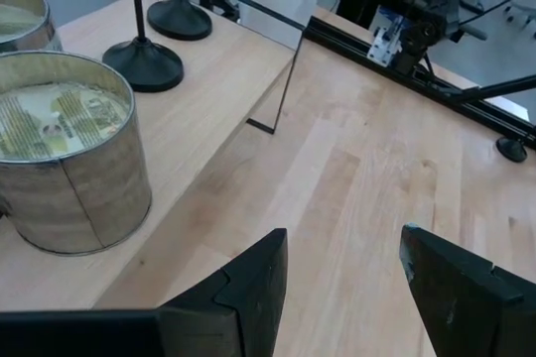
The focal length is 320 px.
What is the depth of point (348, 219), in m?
0.46
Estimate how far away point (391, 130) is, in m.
0.61
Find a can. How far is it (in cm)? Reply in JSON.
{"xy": [72, 187], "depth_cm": 14.8}
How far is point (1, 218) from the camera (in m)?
0.19
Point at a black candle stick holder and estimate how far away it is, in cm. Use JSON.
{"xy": [147, 63], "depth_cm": 28.9}
